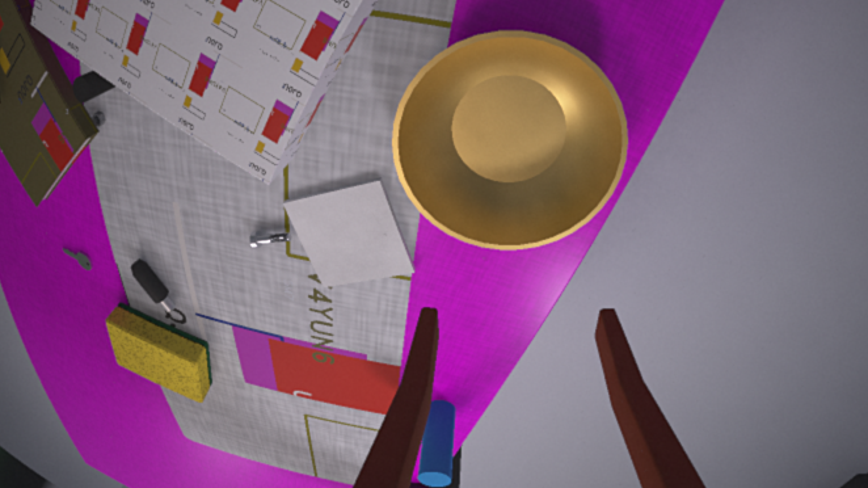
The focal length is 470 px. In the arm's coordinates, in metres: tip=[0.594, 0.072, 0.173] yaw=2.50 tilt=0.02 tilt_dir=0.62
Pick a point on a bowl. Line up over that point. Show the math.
Bowl: pixel (509, 139)
Where the gripper would land: (507, 146)
Gap right in the picture ≈ 0.001 m
Gap up in the picture ≈ 0.005 m
Picture right, in the arm's axes = (cos(yaw), sin(yaw)) = (cos(2.50), sin(2.50)) = (-0.801, 0.598)
Picture up, in the arm's axes = (-sin(yaw), cos(yaw)) = (-0.598, -0.801)
Move = gap right · picture right + gap up · picture up = 0.001 · (-0.801, 0.598) + 0.005 · (-0.598, -0.801) = (-0.004, -0.003) m
New position = tip + move = (0.594, 0.072) + (-0.004, -0.003) = (0.590, 0.069) m
Distance to move = √((-0.004)² + (-0.003)²) = 0.005 m
Lined up already (within 0.02 m)? 0.005 < 0.02, so yes
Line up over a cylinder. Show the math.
Cylinder: pixel (438, 445)
Where the gripper would land: (507, 146)
Gap right in the picture ≈ -0.047 m
Gap up in the picture ≈ -0.236 m
Picture right, in the arm's axes = (cos(yaw), sin(yaw)) = (cos(2.50), sin(2.50)) = (-0.801, 0.598)
Picture up, in the arm's axes = (-sin(yaw), cos(yaw)) = (-0.598, -0.801)
Move = gap right · picture right + gap up · picture up = -0.047 · (-0.801, 0.598) + (-0.236) · (-0.598, -0.801) = (0.179, 0.161) m
New position = tip + move = (0.594, 0.072) + (0.179, 0.161) = (0.773, 0.233) m
Distance to move = √(0.179² + 0.161²) = 0.241 m
Lined up already (within 0.02 m)? 0.241 ≥ 0.02, so no
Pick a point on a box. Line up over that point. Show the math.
Box: pixel (217, 7)
Where the gripper would land: (507, 146)
Gap right in the picture ≈ -0.148 m
Gap up in the picture ≈ 0.091 m
Picture right, in the arm's axes = (cos(yaw), sin(yaw)) = (cos(2.50), sin(2.50)) = (-0.801, 0.598)
Picture up, in the arm's axes = (-sin(yaw), cos(yaw)) = (-0.598, -0.801)
Move = gap right · picture right + gap up · picture up = -0.148 · (-0.801, 0.598) + 0.091 · (-0.598, -0.801) = (0.064, -0.161) m
New position = tip + move = (0.594, 0.072) + (0.064, -0.161) = (0.658, -0.089) m
Distance to move = √(0.064² + (-0.161)²) = 0.173 m
Lined up already (within 0.02 m)? 0.173 ≥ 0.02, so no
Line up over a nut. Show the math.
Nut: pixel (101, 118)
Where the gripper would land: (507, 146)
Gap right in the picture ≈ -0.291 m
Gap up in the picture ≈ 0.027 m
Picture right, in the arm's axes = (cos(yaw), sin(yaw)) = (cos(2.50), sin(2.50)) = (-0.801, 0.598)
Picture up, in the arm's axes = (-sin(yaw), cos(yaw)) = (-0.598, -0.801)
Move = gap right · picture right + gap up · picture up = -0.291 · (-0.801, 0.598) + 0.027 · (-0.598, -0.801) = (0.217, -0.196) m
New position = tip + move = (0.594, 0.072) + (0.217, -0.196) = (0.811, -0.124) m
Distance to move = √(0.217² + (-0.196)²) = 0.292 m
Lined up already (within 0.02 m)? 0.292 ≥ 0.02, so no
